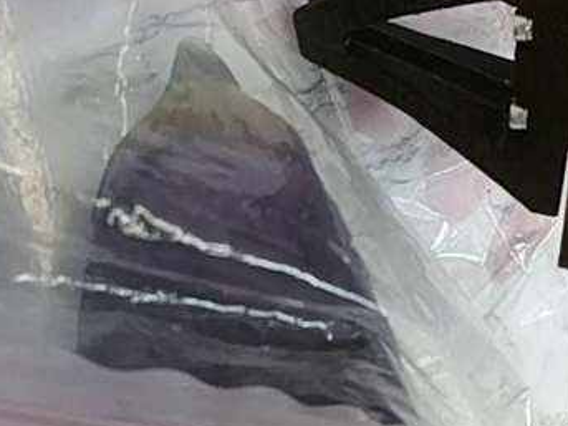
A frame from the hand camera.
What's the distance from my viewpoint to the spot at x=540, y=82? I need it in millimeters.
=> 103 millimeters.
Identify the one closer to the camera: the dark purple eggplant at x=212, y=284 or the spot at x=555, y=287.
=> The dark purple eggplant at x=212, y=284.
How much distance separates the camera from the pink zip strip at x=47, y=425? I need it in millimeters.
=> 112 millimeters.
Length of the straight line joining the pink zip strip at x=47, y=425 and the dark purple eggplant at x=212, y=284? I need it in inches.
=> 2.0 inches.
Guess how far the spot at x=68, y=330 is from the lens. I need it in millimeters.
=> 118 millimeters.
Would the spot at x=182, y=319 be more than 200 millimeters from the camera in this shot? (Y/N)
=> N.
